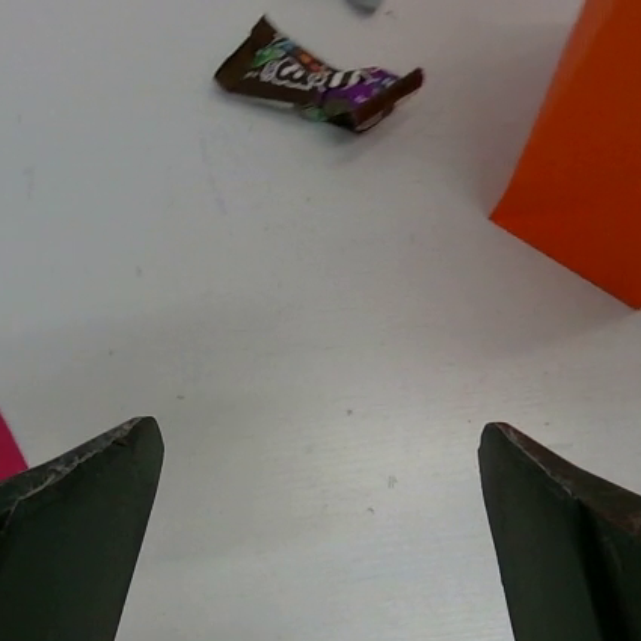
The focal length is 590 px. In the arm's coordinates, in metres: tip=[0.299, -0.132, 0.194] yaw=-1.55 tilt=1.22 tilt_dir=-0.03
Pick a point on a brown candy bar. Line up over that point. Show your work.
Brown candy bar: at (317, 77)
Spot straight below the gripper: (286, 505)
Offset right in the image: about 0.009 m
Offset up in the image: about 0.251 m
Image right, in the arm's axes = (cos(yaw), sin(yaw)) = (cos(-1.55), sin(-1.55)) = (0.021, -1.000)
Image up, in the arm's axes = (-sin(yaw), cos(yaw)) = (1.000, 0.021)
Move = offset right * image right + offset up * image up = 0.009 * (0.021, -1.000) + 0.251 * (1.000, 0.021) = (0.251, -0.004) m
New position = tip + move = (0.299, -0.132) + (0.251, -0.004) = (0.550, -0.136) m
Length of the move = sqrt(0.251^2 + (-0.004)^2) = 0.251 m
Already lined up (within 0.02 m)? 0.251 >= 0.02, so no
